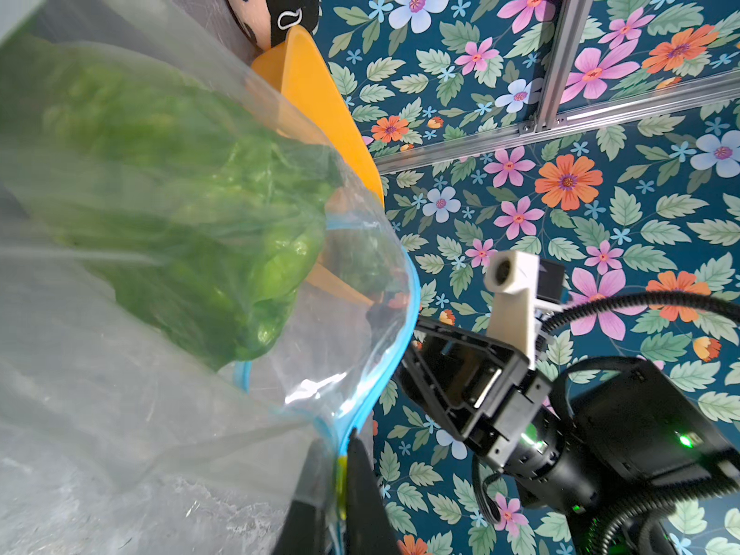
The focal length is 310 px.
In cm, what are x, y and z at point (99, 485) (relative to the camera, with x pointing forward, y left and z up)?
(18.0, 17.2, -12.4)

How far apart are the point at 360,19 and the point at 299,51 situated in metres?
0.208

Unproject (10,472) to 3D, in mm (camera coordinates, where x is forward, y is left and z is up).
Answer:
(142, 186, -95)

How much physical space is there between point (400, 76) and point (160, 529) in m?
0.687

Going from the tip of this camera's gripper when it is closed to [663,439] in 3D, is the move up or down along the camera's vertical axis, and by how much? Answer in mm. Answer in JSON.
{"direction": "down", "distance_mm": 40}

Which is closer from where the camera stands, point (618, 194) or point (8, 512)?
point (8, 512)

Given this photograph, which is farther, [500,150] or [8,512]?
[500,150]

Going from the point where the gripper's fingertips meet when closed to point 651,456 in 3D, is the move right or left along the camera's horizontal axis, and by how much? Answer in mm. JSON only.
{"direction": "right", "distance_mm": 181}

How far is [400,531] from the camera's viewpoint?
2.259ft

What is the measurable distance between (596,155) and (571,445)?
2.264ft

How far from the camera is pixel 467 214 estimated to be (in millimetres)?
773

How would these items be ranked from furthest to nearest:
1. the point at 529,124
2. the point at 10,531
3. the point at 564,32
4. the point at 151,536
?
the point at 529,124
the point at 564,32
the point at 151,536
the point at 10,531

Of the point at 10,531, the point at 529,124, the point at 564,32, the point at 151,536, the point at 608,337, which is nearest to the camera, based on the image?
the point at 10,531

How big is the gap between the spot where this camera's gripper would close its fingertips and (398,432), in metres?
0.696

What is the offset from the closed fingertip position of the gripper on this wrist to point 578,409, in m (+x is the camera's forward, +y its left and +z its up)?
(0.137, -0.154, -0.036)

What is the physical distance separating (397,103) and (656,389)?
61.7cm

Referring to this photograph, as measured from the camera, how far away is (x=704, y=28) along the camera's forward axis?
1.807 feet

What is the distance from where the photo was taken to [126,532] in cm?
19.3

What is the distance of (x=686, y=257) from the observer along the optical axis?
0.639 meters

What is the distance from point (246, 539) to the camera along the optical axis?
298mm

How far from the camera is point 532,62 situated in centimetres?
58.9

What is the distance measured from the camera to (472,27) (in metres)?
0.518

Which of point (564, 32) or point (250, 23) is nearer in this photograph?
point (250, 23)

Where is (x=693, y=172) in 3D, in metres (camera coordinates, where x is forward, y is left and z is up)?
(0.657, -0.618, 0.189)

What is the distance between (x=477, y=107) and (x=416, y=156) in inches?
6.82

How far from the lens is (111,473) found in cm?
18.7

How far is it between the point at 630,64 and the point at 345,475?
0.815 metres
